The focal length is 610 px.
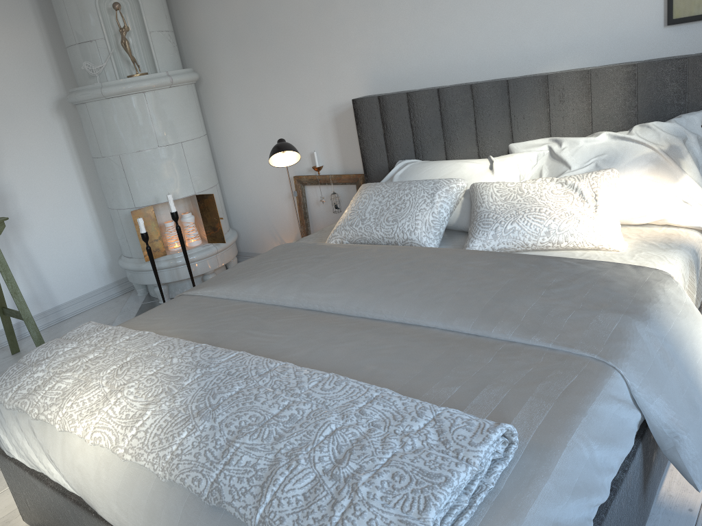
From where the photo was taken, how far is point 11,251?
3.63 metres

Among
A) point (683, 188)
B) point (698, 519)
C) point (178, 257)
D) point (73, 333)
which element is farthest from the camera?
point (178, 257)

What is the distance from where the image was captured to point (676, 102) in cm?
219

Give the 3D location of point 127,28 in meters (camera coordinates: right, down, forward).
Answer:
(-1.23, -1.35, 3.33)

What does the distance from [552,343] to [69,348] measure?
1.34m

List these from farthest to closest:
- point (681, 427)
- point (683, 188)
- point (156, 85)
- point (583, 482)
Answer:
point (156, 85), point (683, 188), point (681, 427), point (583, 482)

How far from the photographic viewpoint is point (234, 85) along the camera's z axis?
3.77 metres

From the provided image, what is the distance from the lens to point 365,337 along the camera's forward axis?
159 cm

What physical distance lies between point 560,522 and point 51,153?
371 centimetres

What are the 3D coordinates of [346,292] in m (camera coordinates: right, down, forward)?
(-0.01, 0.05, 1.81)

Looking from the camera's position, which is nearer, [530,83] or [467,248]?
[467,248]

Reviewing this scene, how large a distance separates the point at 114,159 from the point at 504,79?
2223 mm

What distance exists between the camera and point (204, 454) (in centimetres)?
117

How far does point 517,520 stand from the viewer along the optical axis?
962 millimetres

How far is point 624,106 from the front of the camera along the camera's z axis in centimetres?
230

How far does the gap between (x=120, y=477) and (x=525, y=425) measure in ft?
2.78

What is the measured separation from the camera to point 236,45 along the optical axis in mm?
3632

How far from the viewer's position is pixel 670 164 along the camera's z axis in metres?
2.07

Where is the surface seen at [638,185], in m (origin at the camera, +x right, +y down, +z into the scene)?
(0.98, -0.30, 2.08)

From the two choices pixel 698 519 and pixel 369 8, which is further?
pixel 369 8

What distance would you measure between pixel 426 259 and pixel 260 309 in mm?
549

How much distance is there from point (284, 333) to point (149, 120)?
7.39 feet

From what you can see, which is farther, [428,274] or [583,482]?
[428,274]
